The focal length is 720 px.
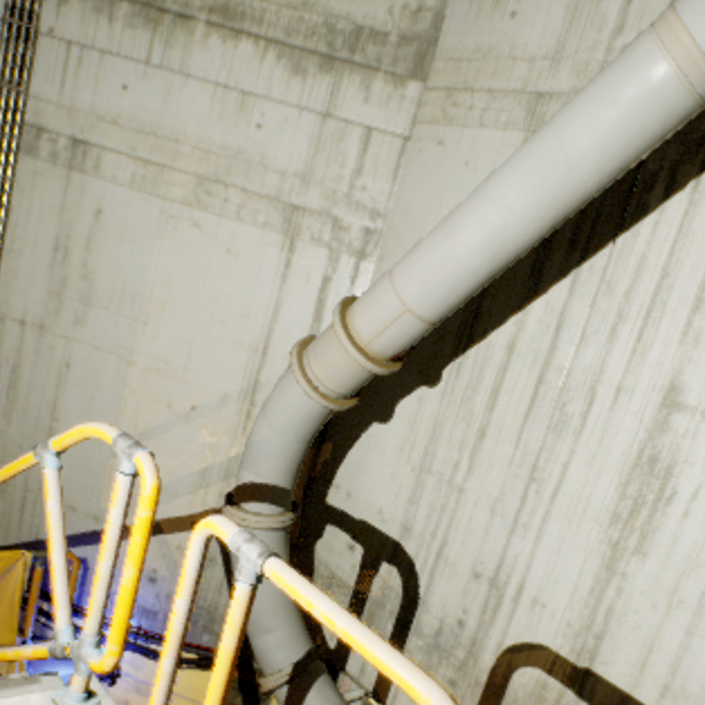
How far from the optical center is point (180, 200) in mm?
7273

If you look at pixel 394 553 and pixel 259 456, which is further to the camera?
pixel 394 553

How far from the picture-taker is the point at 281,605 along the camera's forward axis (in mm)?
5933

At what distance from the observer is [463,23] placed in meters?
6.50

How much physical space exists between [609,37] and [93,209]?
192 inches

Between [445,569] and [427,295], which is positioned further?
[445,569]

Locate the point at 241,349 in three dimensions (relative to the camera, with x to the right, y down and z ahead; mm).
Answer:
(-1070, 16, 7178)

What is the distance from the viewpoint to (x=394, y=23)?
6.78 meters

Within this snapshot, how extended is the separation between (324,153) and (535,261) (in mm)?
2389

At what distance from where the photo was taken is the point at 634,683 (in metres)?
4.42

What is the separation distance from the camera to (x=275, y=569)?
92.0 inches

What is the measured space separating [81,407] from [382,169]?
386 centimetres

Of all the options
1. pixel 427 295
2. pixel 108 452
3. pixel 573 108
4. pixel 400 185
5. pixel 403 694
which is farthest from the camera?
pixel 108 452

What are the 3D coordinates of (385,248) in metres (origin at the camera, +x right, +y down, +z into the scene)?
(0.31, -0.90, 6.80)

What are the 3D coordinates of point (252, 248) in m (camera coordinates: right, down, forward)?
(-0.93, -0.93, 7.12)

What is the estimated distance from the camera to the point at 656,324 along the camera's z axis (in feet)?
15.7

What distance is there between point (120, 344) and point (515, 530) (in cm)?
441

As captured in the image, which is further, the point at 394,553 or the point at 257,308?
the point at 257,308

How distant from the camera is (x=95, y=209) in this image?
7476 millimetres

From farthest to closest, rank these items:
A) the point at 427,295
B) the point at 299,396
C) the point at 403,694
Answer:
the point at 403,694 > the point at 299,396 > the point at 427,295

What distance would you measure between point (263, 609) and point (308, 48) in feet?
16.3

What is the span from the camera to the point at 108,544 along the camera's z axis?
126 inches

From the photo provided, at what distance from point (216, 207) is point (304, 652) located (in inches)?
165
